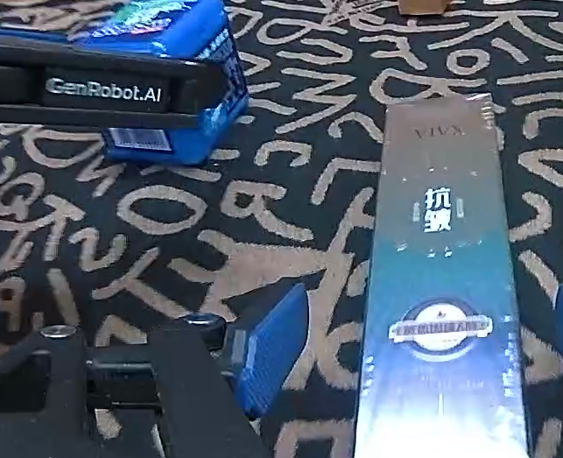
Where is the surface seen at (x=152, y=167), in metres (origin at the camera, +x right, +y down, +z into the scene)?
(-0.057, -0.025, 0.283)

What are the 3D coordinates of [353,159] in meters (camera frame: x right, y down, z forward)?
(0.028, -0.027, 0.251)

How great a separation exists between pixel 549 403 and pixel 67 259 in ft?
0.594

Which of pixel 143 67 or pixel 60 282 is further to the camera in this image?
pixel 60 282

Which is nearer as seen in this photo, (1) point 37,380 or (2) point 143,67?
(1) point 37,380

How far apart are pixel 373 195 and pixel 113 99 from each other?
10.3 cm

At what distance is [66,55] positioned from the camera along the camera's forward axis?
0.519 ft

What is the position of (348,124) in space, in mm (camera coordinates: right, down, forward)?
(28, -44, 270)

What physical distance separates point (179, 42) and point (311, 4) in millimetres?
155

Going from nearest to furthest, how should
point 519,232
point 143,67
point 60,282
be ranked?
point 143,67 → point 519,232 → point 60,282

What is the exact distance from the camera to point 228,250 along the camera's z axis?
0.756 feet

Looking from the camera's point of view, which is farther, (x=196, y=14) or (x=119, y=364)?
(x=196, y=14)

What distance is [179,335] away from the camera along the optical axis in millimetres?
96

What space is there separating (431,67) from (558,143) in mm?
83

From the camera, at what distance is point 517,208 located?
0.683 feet

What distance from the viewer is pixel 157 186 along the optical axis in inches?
10.63

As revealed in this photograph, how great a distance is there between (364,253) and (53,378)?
0.141 m

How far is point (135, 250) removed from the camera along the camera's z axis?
24.3 cm

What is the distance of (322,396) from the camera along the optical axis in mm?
176

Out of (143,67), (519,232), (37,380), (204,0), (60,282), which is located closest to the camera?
(37,380)

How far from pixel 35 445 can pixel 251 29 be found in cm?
33.3

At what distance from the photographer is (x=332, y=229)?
22.5cm

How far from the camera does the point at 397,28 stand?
12.89 inches
